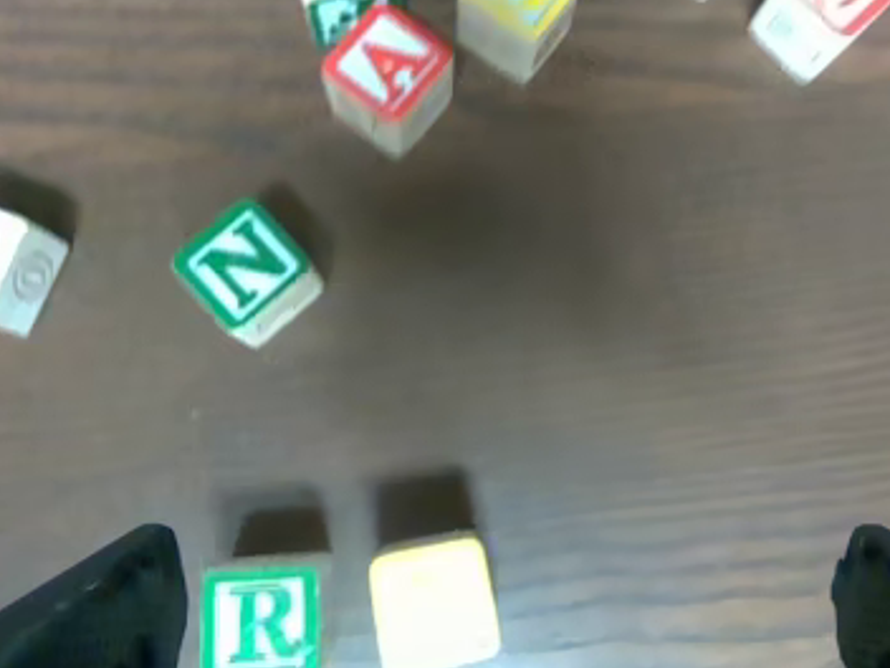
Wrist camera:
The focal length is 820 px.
When the green-lettered cube at (241, 266) is dragged toward the photo's centre, which side of it trails, right or left? Answer: left
Should I advise someone starting from the red-lettered cube at (388, 64) to search to the right in the image for the green-lettered cube at (241, 266)? Answer: no
